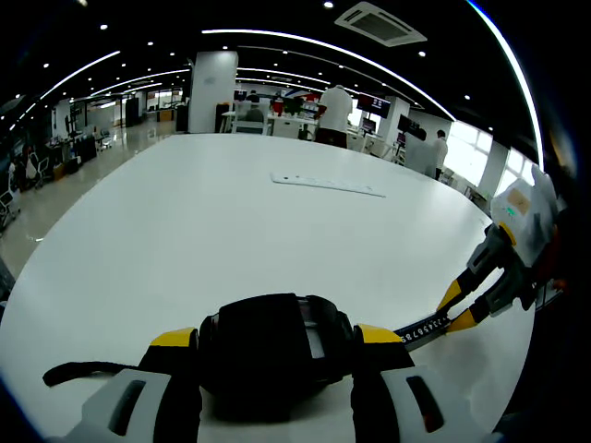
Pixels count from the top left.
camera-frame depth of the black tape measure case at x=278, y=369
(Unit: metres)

Approximately 0.065 m.

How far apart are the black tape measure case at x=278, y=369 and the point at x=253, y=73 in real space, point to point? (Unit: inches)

It's about 288.2 in.

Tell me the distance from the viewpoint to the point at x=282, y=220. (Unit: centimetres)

27.6 cm, roughly.

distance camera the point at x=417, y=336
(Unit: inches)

Estimated at 5.6 in.

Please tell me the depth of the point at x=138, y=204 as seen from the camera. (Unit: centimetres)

26.2 cm or so.

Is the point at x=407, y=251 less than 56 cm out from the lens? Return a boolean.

True

